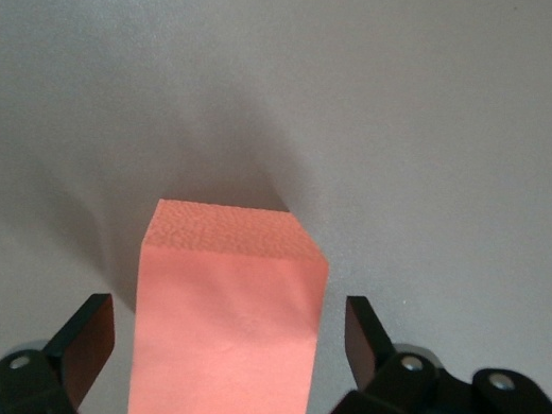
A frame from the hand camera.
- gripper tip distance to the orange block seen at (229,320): 37 millimeters
